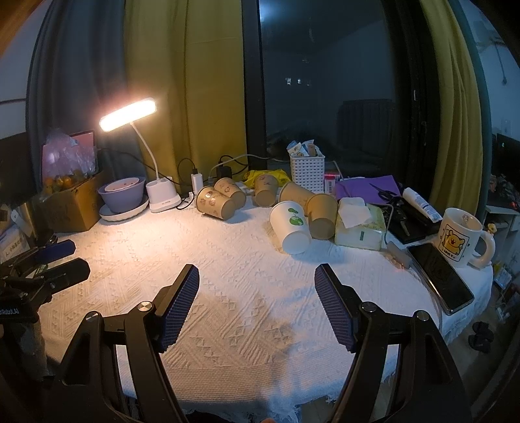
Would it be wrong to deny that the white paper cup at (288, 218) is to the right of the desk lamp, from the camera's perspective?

Yes.

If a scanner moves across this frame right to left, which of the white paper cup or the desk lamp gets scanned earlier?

The white paper cup.

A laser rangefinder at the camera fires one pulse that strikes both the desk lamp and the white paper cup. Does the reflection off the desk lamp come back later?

Yes.

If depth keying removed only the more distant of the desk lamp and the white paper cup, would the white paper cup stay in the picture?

Yes.

